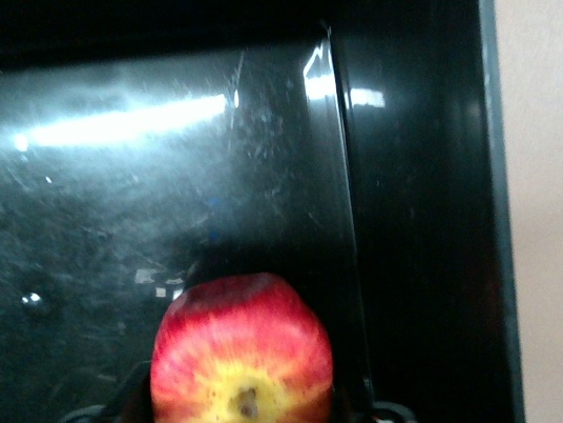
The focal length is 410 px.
Q1. At which pixel can you see the apple, and how far away, in centimetres?
A1. <243, 373>, 12.1 centimetres

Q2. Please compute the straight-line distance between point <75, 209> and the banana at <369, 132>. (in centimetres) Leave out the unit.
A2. No banana in this image

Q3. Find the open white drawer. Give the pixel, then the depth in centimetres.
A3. Not found

